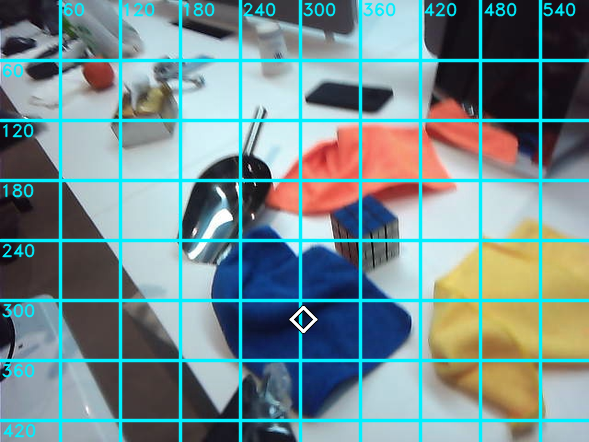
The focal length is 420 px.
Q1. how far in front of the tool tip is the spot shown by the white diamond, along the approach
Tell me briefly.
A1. Looks like 257 mm.

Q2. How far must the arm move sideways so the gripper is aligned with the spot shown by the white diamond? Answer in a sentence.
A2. My estimate is 7 mm right.

